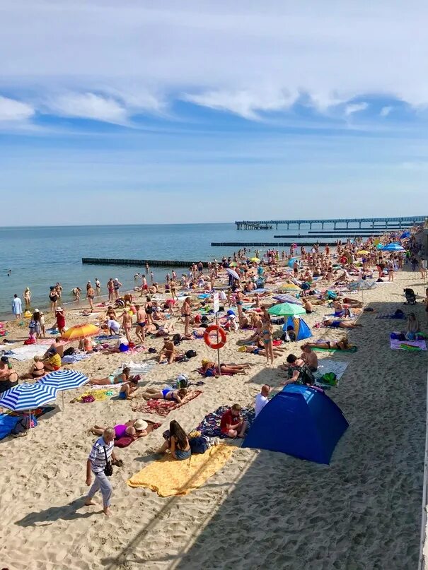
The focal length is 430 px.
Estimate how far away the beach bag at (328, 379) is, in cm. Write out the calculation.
Edge pixels: (318, 379), (338, 379)
Real size ≈ 42.9 cm
Size in the image = 338 - 318 = 20 px
Depth = focal length · real size / size in the image = 430 · 42.9 / 20 = 922.4 cm
